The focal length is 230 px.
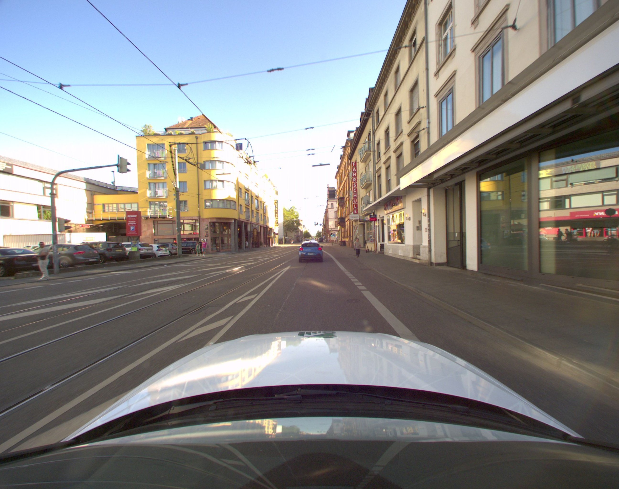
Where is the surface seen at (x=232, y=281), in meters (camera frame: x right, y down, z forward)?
(-3.06, 1.44, 8.72)

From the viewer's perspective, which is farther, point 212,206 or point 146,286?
point 212,206

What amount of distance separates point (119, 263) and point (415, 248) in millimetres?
20327

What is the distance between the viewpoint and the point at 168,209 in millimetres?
32823

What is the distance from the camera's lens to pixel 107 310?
17.6ft

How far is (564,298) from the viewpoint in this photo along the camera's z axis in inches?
187

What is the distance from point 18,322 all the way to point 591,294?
37.9ft

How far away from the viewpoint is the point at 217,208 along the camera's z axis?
3275cm

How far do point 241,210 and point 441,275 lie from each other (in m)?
35.4

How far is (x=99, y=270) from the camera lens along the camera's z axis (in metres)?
13.7

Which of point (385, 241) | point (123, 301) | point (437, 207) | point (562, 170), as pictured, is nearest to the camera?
point (123, 301)

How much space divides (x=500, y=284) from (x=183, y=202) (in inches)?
1442

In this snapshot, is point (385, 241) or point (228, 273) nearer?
point (228, 273)

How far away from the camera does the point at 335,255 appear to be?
2215 centimetres

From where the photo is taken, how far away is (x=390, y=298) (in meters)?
6.14

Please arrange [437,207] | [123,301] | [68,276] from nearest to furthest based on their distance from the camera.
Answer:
[123,301], [437,207], [68,276]

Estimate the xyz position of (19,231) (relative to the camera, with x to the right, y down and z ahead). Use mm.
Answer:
(-32948, -1271, 25942)

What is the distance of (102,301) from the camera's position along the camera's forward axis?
6301mm

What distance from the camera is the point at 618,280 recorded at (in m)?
4.51

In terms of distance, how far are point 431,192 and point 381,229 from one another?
919 cm

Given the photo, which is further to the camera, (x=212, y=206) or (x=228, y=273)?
(x=212, y=206)

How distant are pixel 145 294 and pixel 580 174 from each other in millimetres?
14833

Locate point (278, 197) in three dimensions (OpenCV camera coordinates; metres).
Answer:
(-11.37, -14.63, 75.24)
